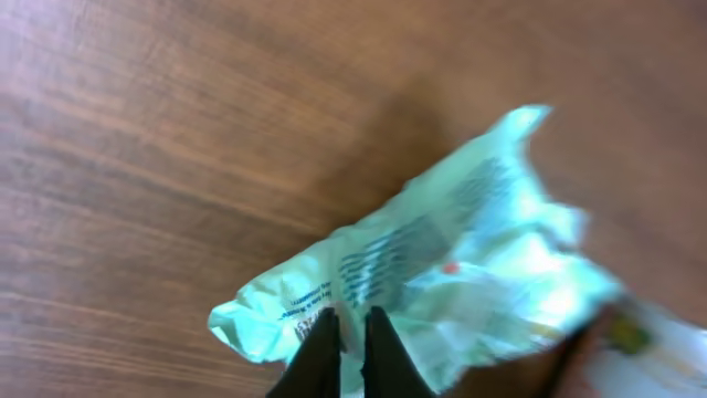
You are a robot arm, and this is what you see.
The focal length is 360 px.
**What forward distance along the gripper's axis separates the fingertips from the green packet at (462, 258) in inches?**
0.6

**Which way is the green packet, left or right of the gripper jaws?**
right

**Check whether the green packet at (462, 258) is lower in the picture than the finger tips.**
no

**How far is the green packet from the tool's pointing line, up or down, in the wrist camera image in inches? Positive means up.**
0.5

